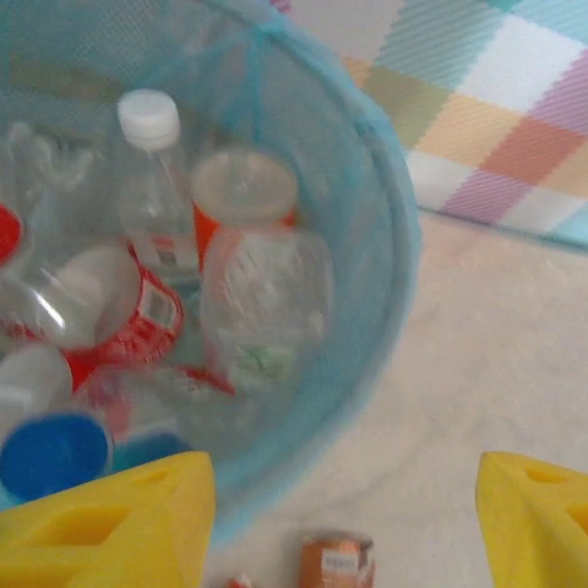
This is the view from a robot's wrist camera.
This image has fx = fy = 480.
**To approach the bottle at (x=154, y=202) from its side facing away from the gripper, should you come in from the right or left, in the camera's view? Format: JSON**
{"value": "left"}

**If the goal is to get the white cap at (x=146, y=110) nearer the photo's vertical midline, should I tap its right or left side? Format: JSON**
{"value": "left"}

